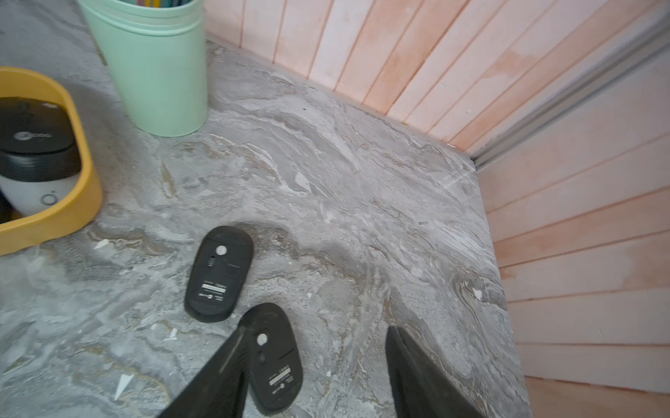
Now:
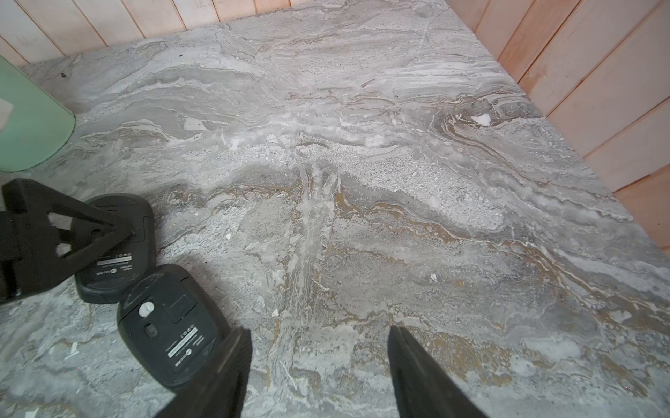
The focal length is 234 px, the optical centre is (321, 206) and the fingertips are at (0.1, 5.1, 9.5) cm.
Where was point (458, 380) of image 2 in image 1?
out of view
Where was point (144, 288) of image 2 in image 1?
[264, 321]
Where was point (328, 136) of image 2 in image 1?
[390, 250]
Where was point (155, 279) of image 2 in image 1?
[271, 317]
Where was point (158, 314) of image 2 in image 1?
[268, 346]
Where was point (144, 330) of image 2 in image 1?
[257, 355]
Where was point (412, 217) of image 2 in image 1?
[425, 343]
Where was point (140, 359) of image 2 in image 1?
[252, 378]
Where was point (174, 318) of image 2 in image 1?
[277, 354]
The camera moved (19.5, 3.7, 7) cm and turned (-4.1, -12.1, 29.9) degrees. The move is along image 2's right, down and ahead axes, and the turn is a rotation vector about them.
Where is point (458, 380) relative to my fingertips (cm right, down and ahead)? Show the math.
Same point in image 1: out of view, so can't triangulate
Depth by eye ≈ 17.9 cm
Right of the camera ≈ 10.5 cm
Down from the camera ≈ 12.5 cm
Offset = (right, down, depth) - fingertips = (10.5, 12.5, 17.9) - (0.1, 5.1, 9.5) = (10.4, 7.4, 8.4) cm
Would closing now pinch that exact spot? no
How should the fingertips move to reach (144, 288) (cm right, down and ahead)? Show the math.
Same point in image 1: (264, 321)
Lens distortion: small
With the camera's turn undone = (264, 321) rotated by (4.1, 12.1, -29.9) degrees = (371, 301)
Shift in x = 371 - 144 = 227 px
Pixels from centre = 371 - 321 = 50 px
Depth = (focal length · move right - pixels from centre · move ahead) / shift = (234 · 19.5 - 50 · 7) / 227 = (4563 - 350) / 227 = 4213 / 227 = 18.6 cm
Right of the camera ≈ -14.0 cm
Down from the camera ≈ 6.1 cm
Offset = (right, down, depth) - fingertips = (-14.0, 6.1, 18.6) - (0.1, 5.1, 9.5) = (-14.1, 1.0, 9.1) cm
Would closing now pinch that exact spot? no
